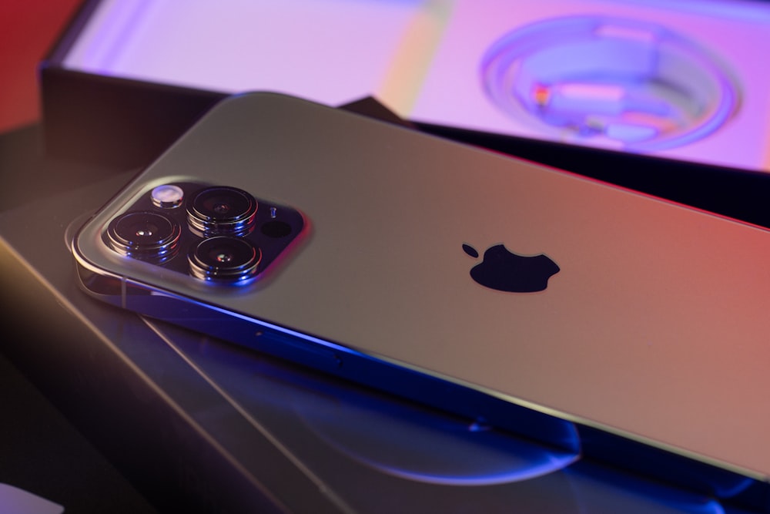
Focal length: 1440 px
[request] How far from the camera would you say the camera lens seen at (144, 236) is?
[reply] 267 mm
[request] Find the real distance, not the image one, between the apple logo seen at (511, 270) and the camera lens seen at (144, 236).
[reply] 69 mm
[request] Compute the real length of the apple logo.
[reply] 18 mm
